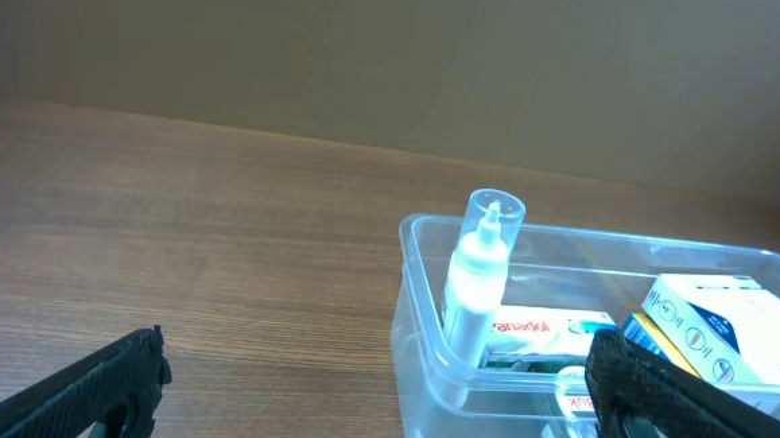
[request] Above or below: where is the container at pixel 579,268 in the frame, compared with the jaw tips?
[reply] above
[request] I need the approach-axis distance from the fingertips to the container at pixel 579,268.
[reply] approx. 21.0cm
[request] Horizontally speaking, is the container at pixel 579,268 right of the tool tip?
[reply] yes
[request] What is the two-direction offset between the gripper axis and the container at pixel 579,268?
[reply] right by 15.7cm, down by 12.8cm
